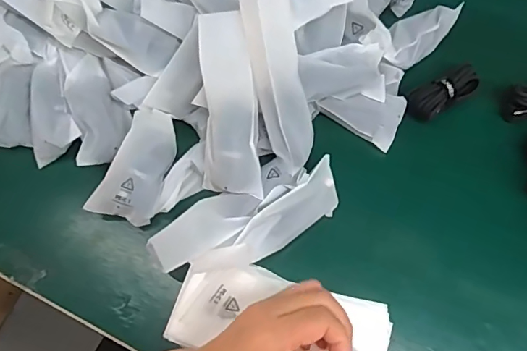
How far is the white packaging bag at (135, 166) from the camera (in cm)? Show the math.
Edge pixels: (158, 111), (115, 215)
Actual size: about 10.2 cm
Size in the image = sqrt((158 - 115)^2 + (215 - 111)^2) = 113 px
Focal length: about 460 px
Distance from the camera = focal length * actual size / size in the image = 460 * 10.2 / 113 = 41.5 cm
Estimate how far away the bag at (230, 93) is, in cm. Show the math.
Edge pixels: (226, 12), (234, 193)
Actual size: about 15.7 cm
Size in the image = sqrt((234 - 226)^2 + (193 - 12)^2) = 181 px
Distance from the camera = focal length * actual size / size in the image = 460 * 15.7 / 181 = 39.9 cm
